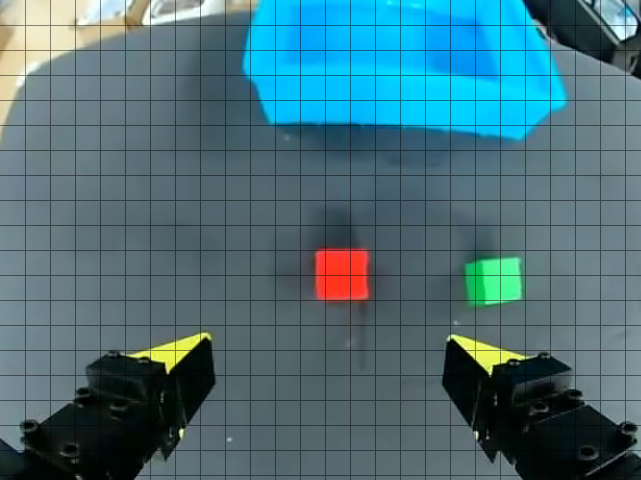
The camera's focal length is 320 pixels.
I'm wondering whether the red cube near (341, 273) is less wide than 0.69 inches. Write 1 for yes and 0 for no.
0
